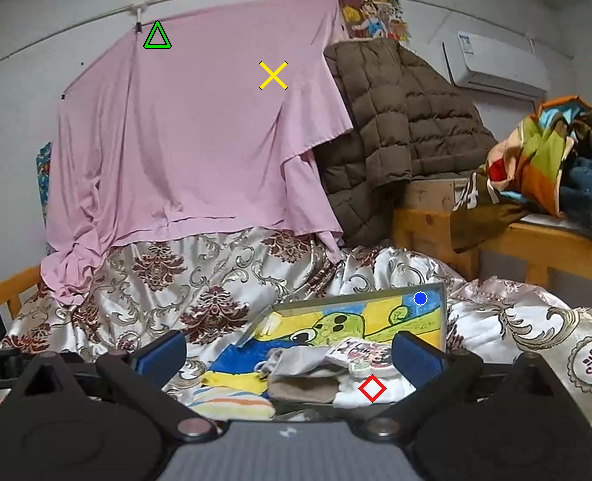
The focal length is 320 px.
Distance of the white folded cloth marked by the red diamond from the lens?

Roughly 322 mm.

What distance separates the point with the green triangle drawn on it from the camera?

Roughly 1117 mm.

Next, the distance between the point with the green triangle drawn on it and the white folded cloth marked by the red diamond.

Roughly 1513 mm.

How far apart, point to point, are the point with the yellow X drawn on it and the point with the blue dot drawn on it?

Roughly 1083 mm.

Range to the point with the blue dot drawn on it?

Roughly 517 mm.

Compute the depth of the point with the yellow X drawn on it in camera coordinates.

Roughly 1205 mm.

